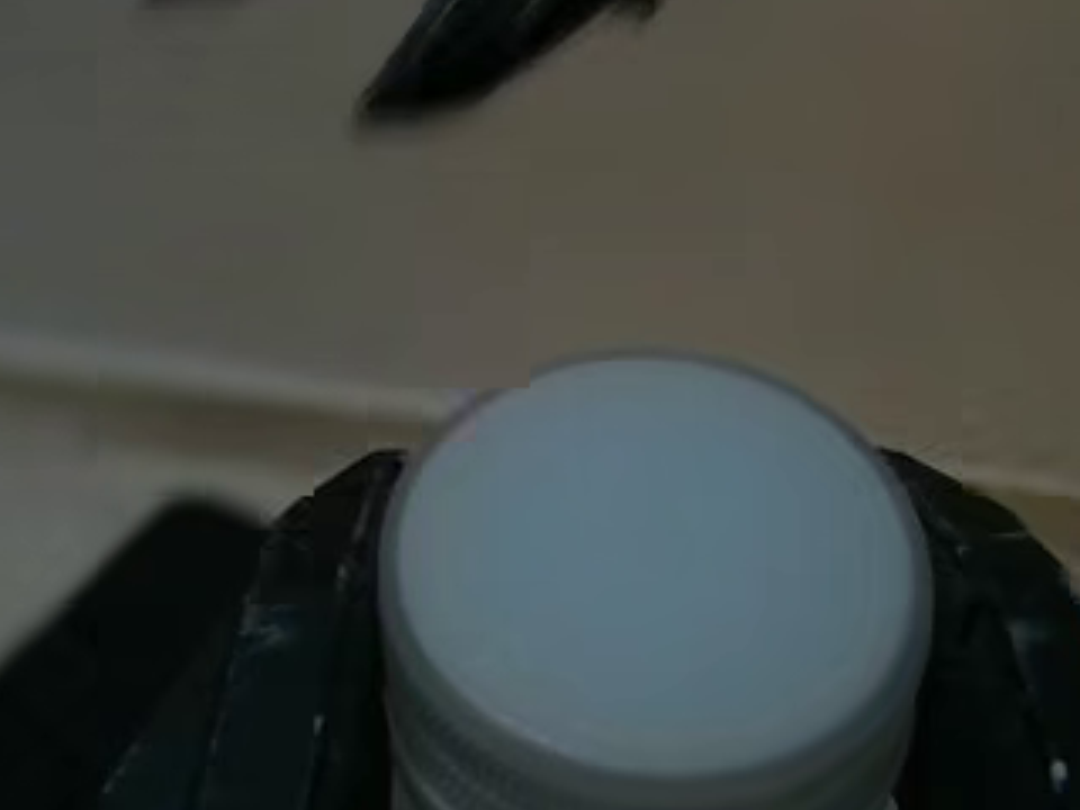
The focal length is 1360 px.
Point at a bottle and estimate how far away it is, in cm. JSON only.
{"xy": [653, 572], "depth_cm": 8.2}
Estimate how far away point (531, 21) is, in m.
0.322
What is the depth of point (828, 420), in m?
0.093
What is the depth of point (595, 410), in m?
0.092
